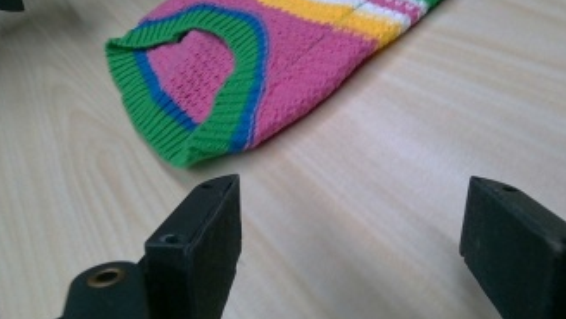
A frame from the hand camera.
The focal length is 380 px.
Prompt: Guess how far the spot at (x=470, y=33) is from the lens. Tell me briefly.
Response: Roughly 15.6 cm.

Prompt: Looking at this photo, would you say the spot at (x=485, y=192) is nearer to the camera than the spot at (x=546, y=199)?
Response: Yes

Prompt: Work out whether the spot at (x=69, y=11) or the spot at (x=371, y=2) is the more distant one. Answer in a sentence.
Response: It would be the spot at (x=69, y=11).

Prompt: What distance is the spot at (x=69, y=2) from the camera at? Tell me briefly.
Response: 34.3 cm from the camera.

Prompt: Straight-line distance, the spot at (x=371, y=2) to the spot at (x=546, y=199)? Answer in a sentence.
Response: My estimate is 11.6 cm.

Prompt: Is the spot at (x=128, y=290) at less than 5 cm from the camera?
Response: No

Prompt: How far is it from the spot at (x=470, y=33) over to the spot at (x=69, y=11)? Tell me briefly.
Response: Approximately 31.8 cm.

Prompt: Give me the direct distance from the spot at (x=69, y=2) to the spot at (x=128, y=290). Answer in a sentence.
Response: I get 35.7 cm.

